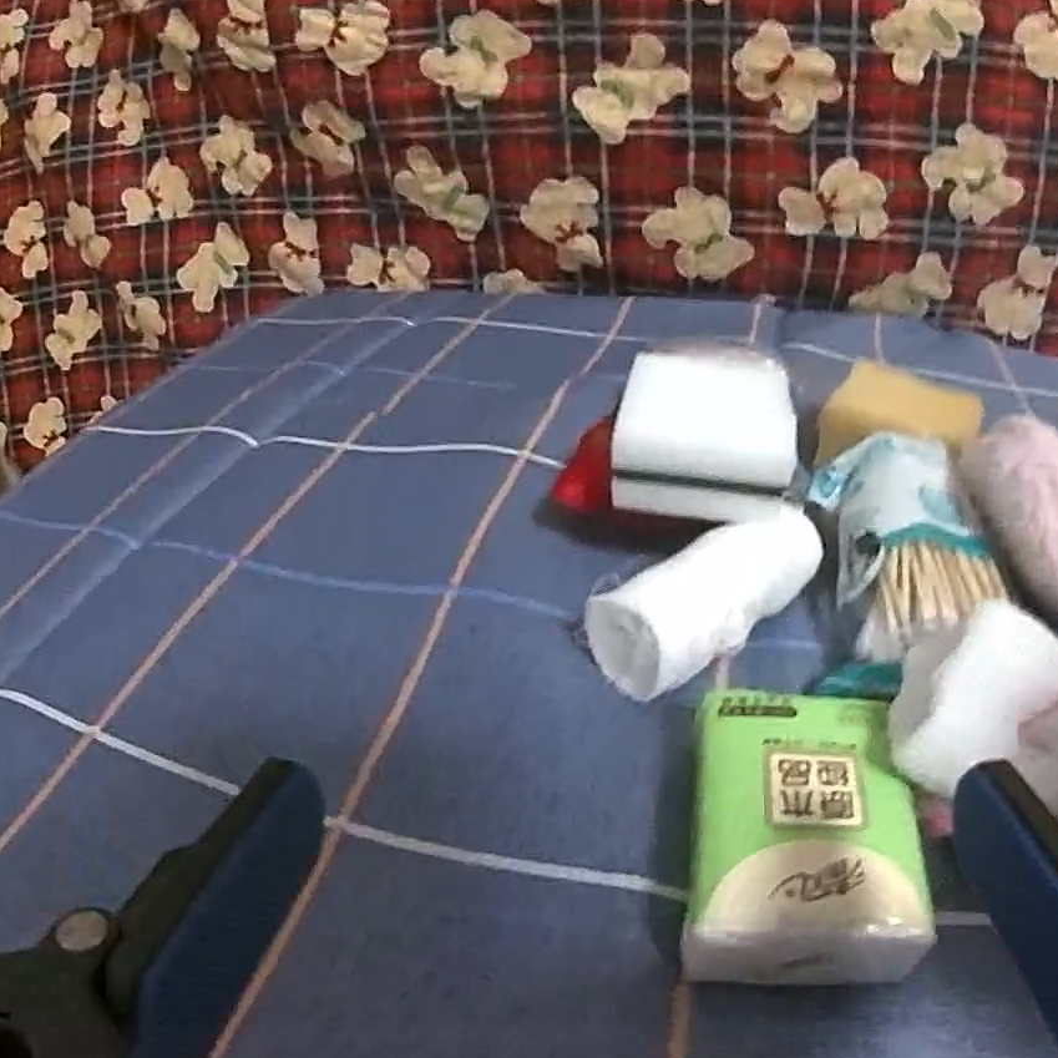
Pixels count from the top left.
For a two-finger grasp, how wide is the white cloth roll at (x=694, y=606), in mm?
Somewhere near 31mm.

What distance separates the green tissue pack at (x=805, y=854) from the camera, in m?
Estimated at 0.139m.

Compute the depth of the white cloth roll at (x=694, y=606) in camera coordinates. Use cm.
Close to 20.2cm.

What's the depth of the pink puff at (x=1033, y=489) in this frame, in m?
I'd say 0.212m.

